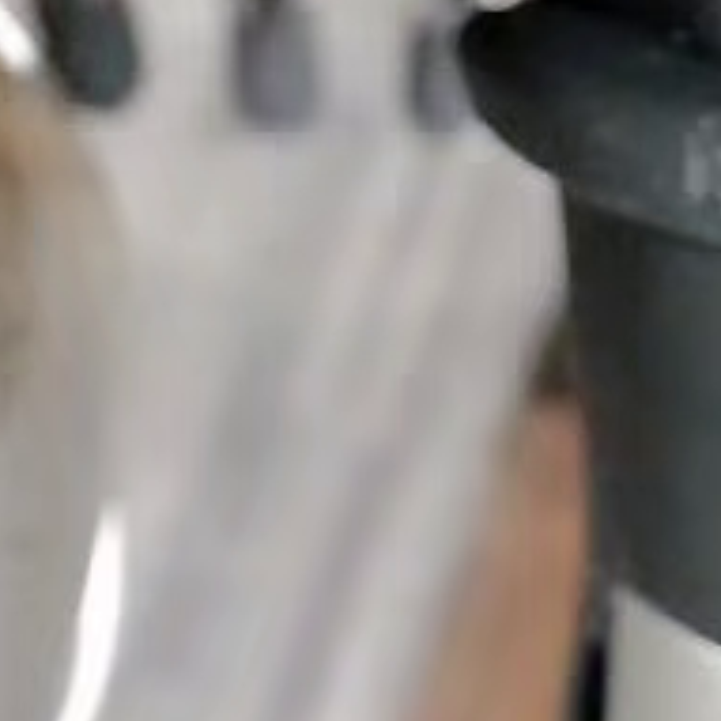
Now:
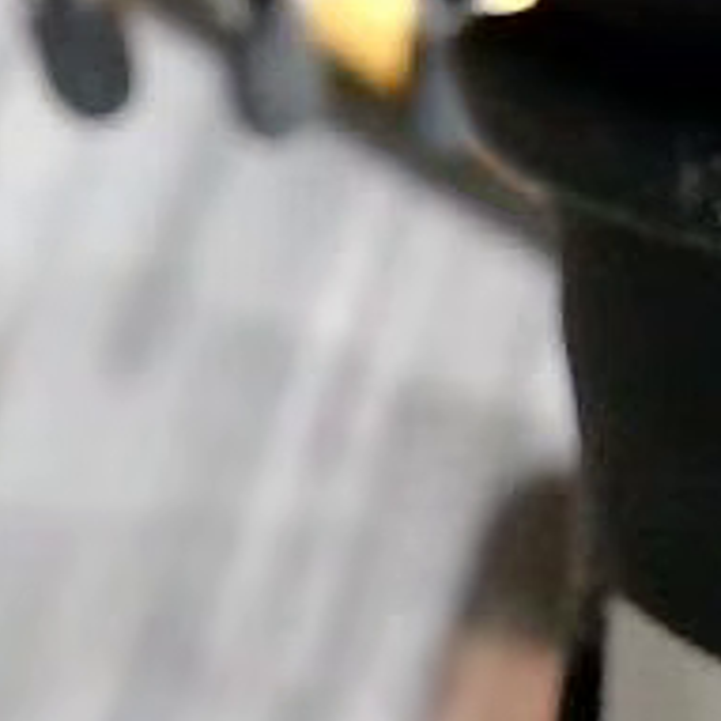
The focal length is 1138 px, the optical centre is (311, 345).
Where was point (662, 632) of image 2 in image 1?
on the gripper
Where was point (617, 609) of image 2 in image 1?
on the gripper
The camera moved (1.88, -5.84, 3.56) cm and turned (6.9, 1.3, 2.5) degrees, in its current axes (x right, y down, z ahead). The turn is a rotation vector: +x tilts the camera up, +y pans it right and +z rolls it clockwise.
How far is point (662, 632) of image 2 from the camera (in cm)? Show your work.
In image 1: it moves with the camera, so can't triangulate
Depth ≈ 8.5 cm
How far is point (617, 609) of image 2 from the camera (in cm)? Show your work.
In image 1: it moves with the camera, so can't triangulate
Depth ≈ 8.9 cm
